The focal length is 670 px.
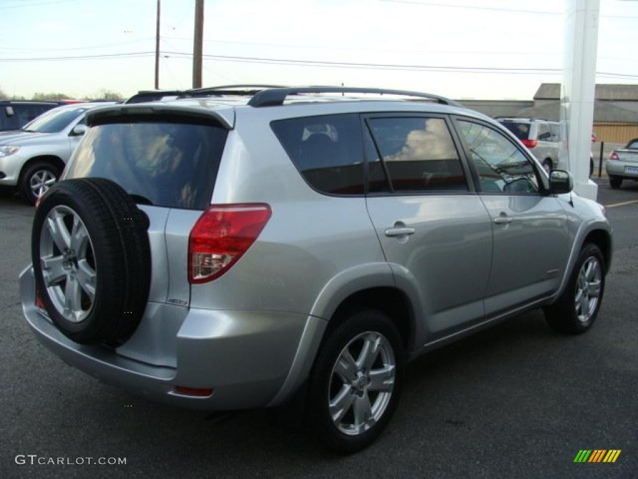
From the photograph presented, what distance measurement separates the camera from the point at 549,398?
405cm

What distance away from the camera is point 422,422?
12.2 feet

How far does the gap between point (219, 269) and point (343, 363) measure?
868 mm

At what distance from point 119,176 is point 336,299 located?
123 centimetres

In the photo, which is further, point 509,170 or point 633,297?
point 633,297

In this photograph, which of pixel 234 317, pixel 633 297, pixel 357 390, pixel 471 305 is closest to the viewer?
pixel 234 317

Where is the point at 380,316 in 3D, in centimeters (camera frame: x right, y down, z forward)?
(31, 39, 338)

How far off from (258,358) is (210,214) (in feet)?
2.12

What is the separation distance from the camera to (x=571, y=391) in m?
4.16

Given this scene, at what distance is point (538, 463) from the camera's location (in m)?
3.29

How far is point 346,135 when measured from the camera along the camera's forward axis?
3424 millimetres

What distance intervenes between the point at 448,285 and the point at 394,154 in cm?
80

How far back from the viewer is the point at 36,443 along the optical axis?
3406 mm

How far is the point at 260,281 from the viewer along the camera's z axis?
9.21ft

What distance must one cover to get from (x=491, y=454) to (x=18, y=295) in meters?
4.57

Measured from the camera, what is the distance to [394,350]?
349 centimetres

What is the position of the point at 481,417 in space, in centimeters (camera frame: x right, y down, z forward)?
(92, 101, 379)

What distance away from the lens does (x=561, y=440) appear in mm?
3523

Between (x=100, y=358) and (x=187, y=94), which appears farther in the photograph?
(x=187, y=94)

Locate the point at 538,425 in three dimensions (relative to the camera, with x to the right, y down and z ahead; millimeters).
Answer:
(1217, 1030, 3689)

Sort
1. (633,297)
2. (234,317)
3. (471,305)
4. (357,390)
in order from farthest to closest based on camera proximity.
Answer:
(633,297) > (471,305) > (357,390) > (234,317)

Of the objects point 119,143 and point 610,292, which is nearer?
point 119,143

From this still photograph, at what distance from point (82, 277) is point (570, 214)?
3.50m
